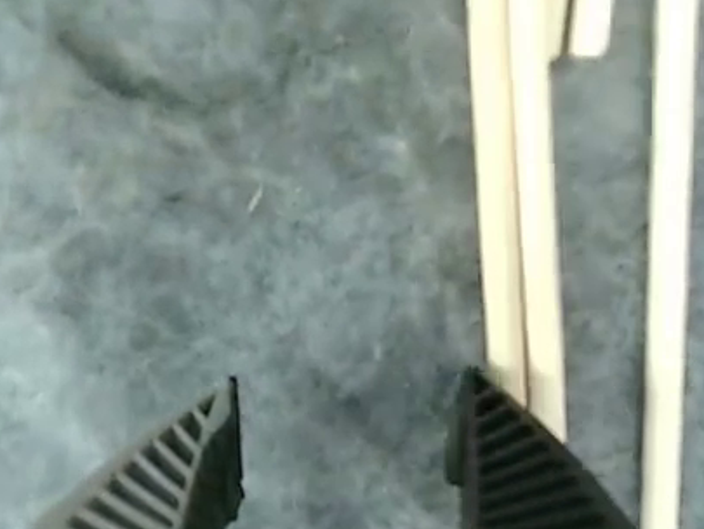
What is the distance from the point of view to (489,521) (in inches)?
3.68

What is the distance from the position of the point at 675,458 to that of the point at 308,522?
61mm

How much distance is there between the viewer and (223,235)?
0.415ft

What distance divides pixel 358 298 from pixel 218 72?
42 mm

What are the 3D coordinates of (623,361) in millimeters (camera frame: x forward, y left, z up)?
(129, -44, -16)

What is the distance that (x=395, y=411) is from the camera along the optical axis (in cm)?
12.9

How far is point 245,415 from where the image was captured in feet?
0.422

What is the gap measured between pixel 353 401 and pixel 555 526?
0.044m

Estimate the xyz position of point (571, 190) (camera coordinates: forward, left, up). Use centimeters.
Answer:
(12.7, -3.5, 1.2)

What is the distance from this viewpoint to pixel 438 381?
129 mm

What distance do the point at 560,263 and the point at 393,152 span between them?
1.28 inches

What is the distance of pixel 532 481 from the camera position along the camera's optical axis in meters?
0.100

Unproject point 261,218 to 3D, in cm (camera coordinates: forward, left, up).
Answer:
(12.6, 1.5, 0.7)

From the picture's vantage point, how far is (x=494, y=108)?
0.125 meters

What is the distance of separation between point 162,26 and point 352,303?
0.053m

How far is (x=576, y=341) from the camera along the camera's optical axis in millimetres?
129

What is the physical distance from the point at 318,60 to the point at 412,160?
0.071 feet

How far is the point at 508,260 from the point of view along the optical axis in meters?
0.126
